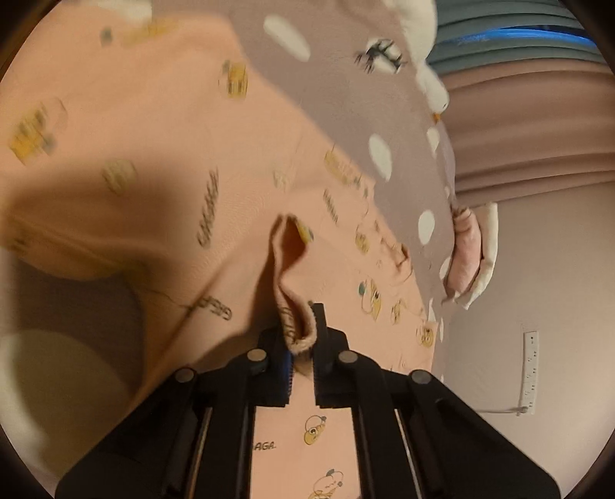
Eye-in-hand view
- pixel (480, 279) camera distance (centimetres): 48.9
- pixel (179, 180) camera distance (centimetres): 7.9
- pixel (259, 195) camera distance (centimetres): 11.5
